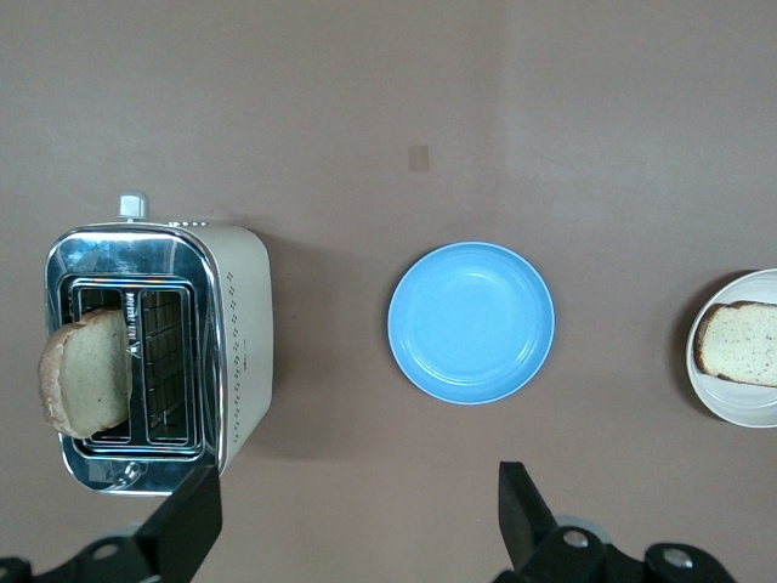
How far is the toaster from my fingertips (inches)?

About 11.5 inches.

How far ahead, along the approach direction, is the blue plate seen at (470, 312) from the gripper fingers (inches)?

I'd say 16.3 inches.

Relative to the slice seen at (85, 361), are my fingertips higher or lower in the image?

The fingertips are lower in the image.

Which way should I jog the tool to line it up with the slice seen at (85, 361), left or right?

left

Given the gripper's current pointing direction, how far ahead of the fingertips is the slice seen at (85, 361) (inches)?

Something like 8.7 inches.

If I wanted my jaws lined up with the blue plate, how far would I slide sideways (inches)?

My estimate is 4.1 inches right.

